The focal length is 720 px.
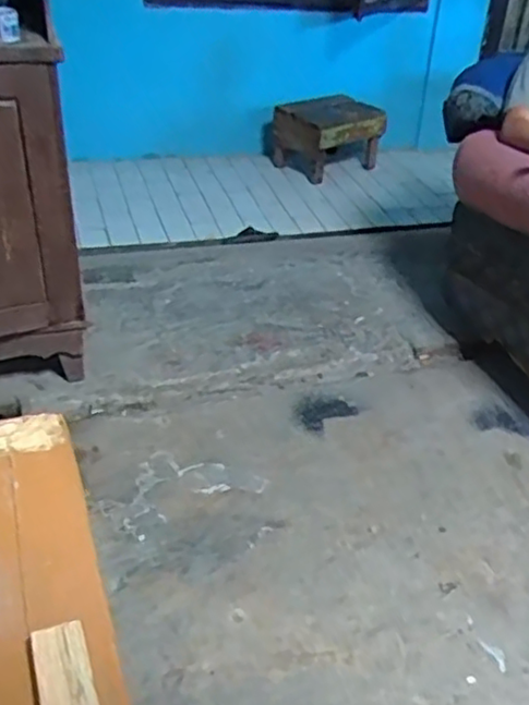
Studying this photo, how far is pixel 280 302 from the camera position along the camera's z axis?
2442mm

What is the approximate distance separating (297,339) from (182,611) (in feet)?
3.53

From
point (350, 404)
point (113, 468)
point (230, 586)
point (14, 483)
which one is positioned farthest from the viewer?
point (350, 404)

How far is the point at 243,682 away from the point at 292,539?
0.36 m

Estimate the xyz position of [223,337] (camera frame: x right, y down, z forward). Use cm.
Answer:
(-12.8, -4.7, 223.9)

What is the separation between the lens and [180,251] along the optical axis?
272.3 centimetres

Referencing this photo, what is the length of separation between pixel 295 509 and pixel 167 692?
1.699ft

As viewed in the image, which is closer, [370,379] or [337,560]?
[337,560]

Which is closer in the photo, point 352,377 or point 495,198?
point 495,198

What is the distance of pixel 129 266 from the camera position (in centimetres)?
251.8

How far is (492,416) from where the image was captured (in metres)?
2.00

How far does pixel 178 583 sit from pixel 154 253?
1454 mm

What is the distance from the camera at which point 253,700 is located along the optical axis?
1.25 m

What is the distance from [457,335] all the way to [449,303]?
0.10 metres

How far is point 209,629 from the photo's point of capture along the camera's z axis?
4.538ft

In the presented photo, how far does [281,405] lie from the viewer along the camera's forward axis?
2011 mm

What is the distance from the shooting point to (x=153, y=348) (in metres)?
2.17

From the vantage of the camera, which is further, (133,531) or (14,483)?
(133,531)

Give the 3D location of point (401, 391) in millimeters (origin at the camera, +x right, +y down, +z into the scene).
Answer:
(407, 116, 2107)

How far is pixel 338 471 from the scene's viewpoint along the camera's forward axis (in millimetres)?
1801

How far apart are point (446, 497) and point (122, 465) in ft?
2.60

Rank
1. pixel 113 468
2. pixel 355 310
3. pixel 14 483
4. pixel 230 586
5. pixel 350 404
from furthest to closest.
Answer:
1. pixel 355 310
2. pixel 350 404
3. pixel 113 468
4. pixel 230 586
5. pixel 14 483

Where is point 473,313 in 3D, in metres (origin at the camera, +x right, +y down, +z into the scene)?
(0.656, -0.123, 2.224)
